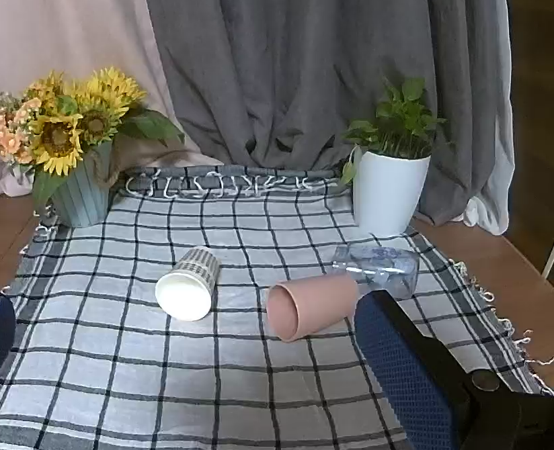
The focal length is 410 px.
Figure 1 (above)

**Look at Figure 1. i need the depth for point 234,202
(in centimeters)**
82.0 cm

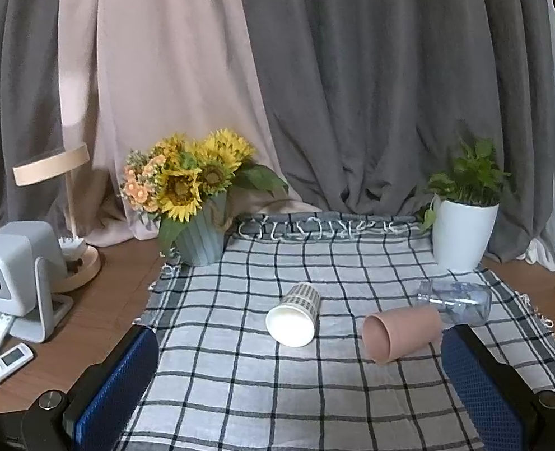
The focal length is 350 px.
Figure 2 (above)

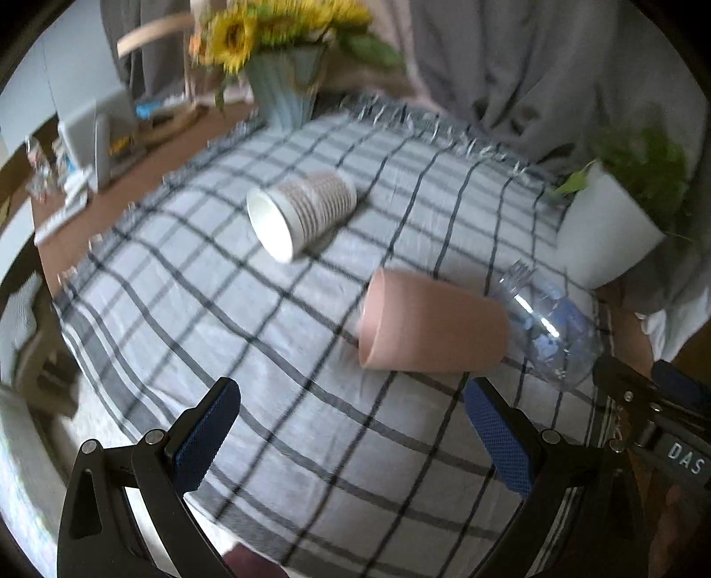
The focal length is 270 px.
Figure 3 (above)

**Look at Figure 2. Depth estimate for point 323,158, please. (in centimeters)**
75.8 cm

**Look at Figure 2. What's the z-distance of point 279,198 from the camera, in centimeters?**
84.6 cm

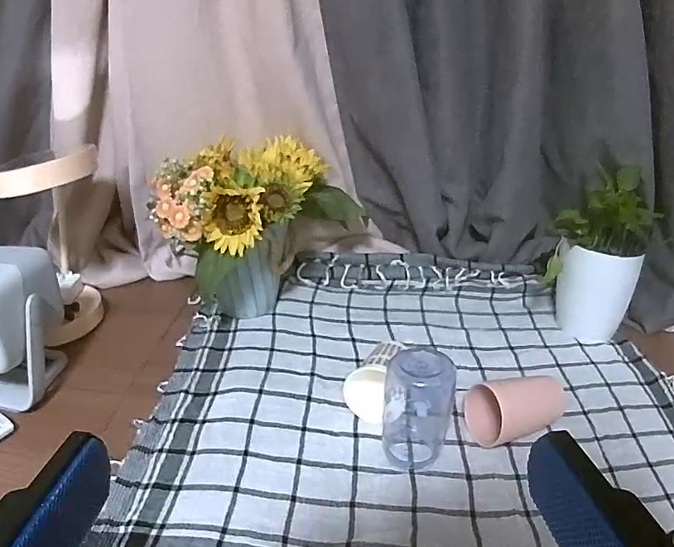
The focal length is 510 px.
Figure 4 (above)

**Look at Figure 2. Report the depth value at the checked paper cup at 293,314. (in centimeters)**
47.9 cm

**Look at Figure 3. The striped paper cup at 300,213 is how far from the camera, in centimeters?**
21.9 cm

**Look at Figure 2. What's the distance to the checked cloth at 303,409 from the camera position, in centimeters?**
38.8 cm

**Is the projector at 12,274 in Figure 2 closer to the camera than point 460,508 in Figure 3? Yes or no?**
no

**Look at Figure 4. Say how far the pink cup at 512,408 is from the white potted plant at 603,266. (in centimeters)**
30.0 cm

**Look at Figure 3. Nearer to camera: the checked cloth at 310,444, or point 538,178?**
the checked cloth at 310,444

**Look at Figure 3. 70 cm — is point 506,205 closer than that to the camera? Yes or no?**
yes

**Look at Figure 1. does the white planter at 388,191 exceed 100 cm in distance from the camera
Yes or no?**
no

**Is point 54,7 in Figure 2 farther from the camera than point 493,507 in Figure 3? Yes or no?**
yes

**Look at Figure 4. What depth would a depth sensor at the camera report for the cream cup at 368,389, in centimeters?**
56.8 cm

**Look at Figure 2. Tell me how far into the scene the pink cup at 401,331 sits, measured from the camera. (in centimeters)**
42.5 cm

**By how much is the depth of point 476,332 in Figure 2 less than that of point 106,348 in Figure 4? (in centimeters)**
23.7 cm

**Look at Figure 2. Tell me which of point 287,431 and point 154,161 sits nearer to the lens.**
point 287,431

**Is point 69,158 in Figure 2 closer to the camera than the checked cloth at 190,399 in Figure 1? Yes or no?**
no

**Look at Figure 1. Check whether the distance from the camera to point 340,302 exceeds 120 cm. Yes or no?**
no

